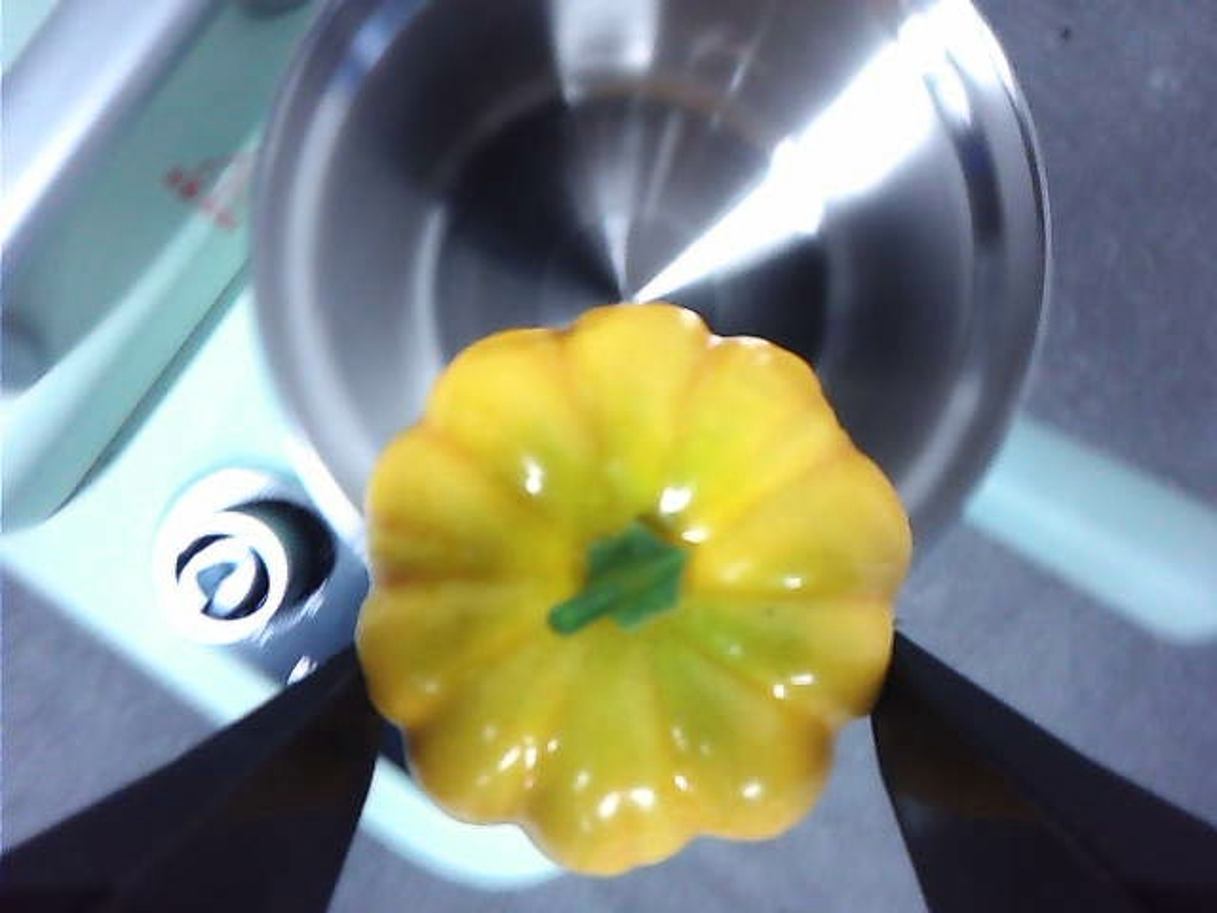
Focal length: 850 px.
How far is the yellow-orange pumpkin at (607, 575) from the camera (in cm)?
10.9
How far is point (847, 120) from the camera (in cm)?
18.9
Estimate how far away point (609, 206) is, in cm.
22.0
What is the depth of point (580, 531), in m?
0.108
